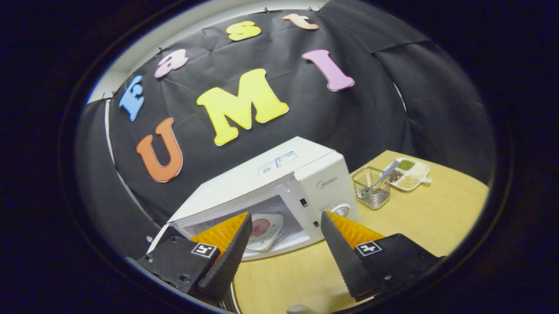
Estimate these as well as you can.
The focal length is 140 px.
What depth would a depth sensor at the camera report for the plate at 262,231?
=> 381 mm
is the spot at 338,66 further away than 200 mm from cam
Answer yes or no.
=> yes
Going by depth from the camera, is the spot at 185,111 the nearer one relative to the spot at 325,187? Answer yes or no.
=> no
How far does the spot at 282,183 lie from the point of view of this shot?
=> 234 mm
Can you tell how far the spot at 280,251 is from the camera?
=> 304 mm
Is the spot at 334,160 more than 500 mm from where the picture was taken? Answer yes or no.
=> no
